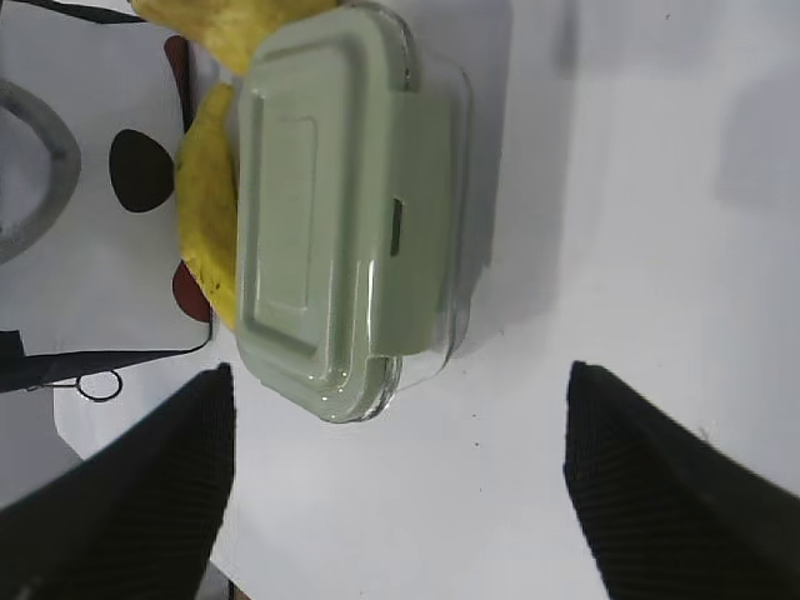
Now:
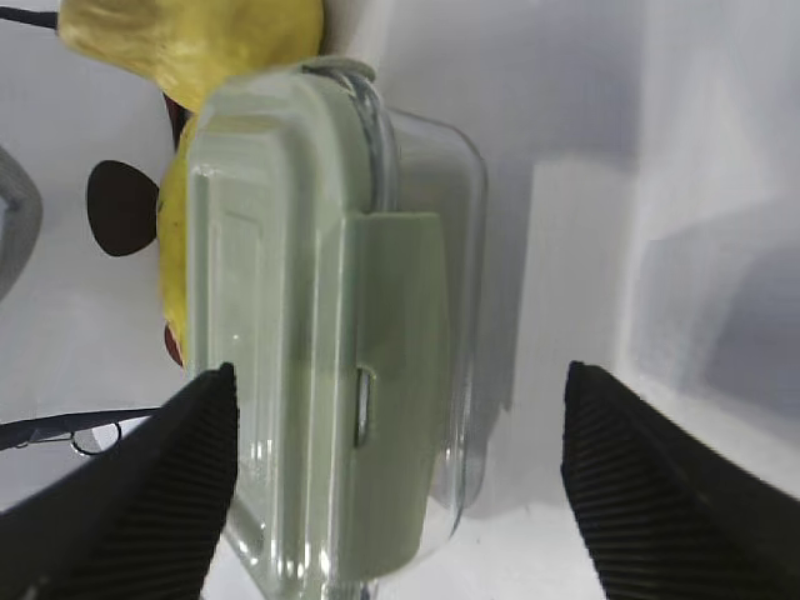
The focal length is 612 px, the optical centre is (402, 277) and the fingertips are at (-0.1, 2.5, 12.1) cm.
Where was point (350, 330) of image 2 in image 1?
[389, 172]
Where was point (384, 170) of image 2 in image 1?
[415, 64]
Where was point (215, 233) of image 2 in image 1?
[269, 138]
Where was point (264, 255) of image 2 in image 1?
[317, 142]
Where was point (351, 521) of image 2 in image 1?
[388, 309]
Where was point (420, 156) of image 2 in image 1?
[430, 78]
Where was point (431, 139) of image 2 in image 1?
[437, 67]
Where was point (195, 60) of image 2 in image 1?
[242, 23]
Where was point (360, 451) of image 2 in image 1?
[395, 259]
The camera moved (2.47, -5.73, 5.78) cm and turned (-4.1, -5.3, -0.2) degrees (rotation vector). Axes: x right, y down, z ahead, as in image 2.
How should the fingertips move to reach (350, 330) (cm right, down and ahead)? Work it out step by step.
Same point in image 1: (389, 172)
Lens distortion: small
With the camera's turn undone = (389, 172) rotated by (4.1, 5.3, 0.2) degrees = (446, 126)
Shift in y = 126 - 330 = -204 px
Pixels from centre = 126 - 277 = -151 px
Depth = (focal length * move down - pixels from centre * move ahead) / shift = (612 * (-5.73) - (-151) * 5.78) / (-204) = (-3506.76 - (-872.78)) / (-204) = -2633.98 / (-204) = 12.9 cm
Right of the camera = (x - centre x) * depth / focal length = (350 - 402) * 12.9 / 612 = -1.1 cm
Down from the camera = (y - centre y) * depth / focal length = (330 - 277) * 12.9 / 612 = 1.1 cm
From the fingertips = (right, down, depth) - fingertips = (-1.1, 1.1, 12.9) - (-0.1, 2.5, 12.1) = (-1.0, -1.4, 0.8) cm
Between the fingers? maybe
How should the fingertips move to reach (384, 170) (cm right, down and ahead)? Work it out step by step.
Same point in image 1: (415, 64)
Lens distortion: small
With the camera's turn undone = (415, 64) rotated by (4.1, 5.3, 0.2) degrees = (474, 12)
Shift in y = 12 - 170 = -158 px
Pixels from centre = 12 - 277 = -265 px
Depth = (focal length * move down - pixels from centre * move ahead) / shift = (612 * (-5.73) - (-265) * 5.78) / (-158) = (-3506.76 - (-1531.7)) / (-158) = -1975.06 / (-158) = 12.5 cm
Right of the camera = (x - centre x) * depth / focal length = (384 - 402) * 12.5 / 612 = -0.4 cm
Down from the camera = (y - centre y) * depth / focal length = (170 - 277) * 12.5 / 612 = -2.2 cm
From the fingertips = (right, down, depth) - fingertips = (-0.4, -2.2, 12.5) - (-0.1, 2.5, 12.1) = (-0.3, -4.7, 0.4) cm
Between the fingers? no
